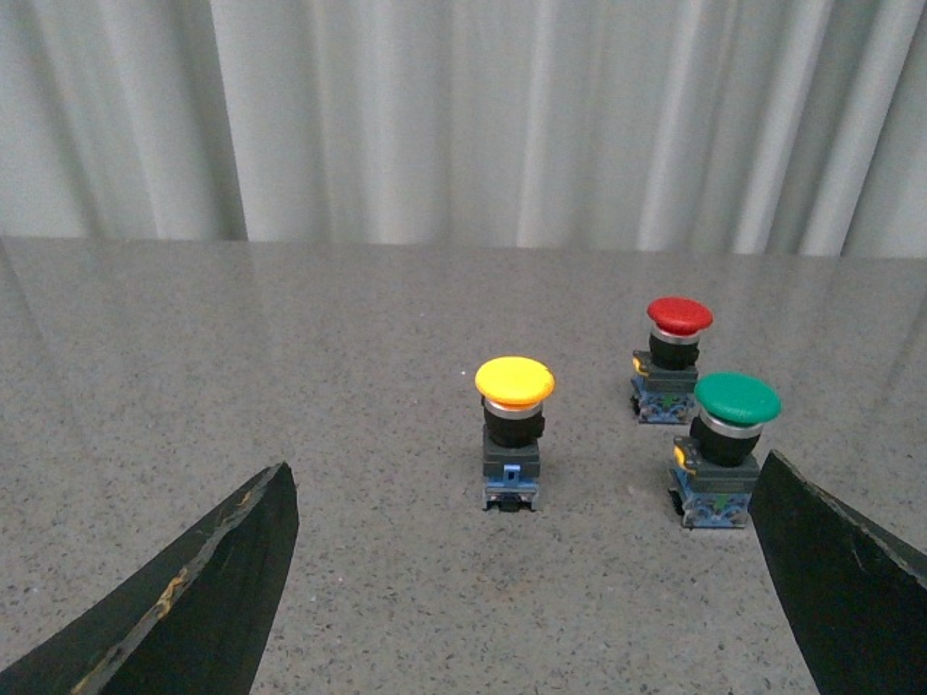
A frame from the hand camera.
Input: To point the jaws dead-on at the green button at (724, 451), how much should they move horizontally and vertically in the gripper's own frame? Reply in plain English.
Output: In the gripper's own frame, pointing the fingers straight at the green button at (724, 451) calls for a shift of 0.115 m to the right and 0.106 m down.
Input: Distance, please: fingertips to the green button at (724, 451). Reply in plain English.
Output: The distance separating the green button at (724, 451) from the fingertips is 0.207 m.
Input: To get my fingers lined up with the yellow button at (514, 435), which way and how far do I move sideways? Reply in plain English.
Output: The arm's lateral step to align the jaws with the yellow button at (514, 435) is 0.017 m to the right.
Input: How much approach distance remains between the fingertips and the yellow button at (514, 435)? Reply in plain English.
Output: Counting only the direction the gripper points, the yellow button at (514, 435) is ahead of the jaw tips by 0.148 m.
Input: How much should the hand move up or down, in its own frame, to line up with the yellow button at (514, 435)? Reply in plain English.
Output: The TCP, moving up or down in gripper coordinates to center on the yellow button at (514, 435), needs to go 0.106 m down.
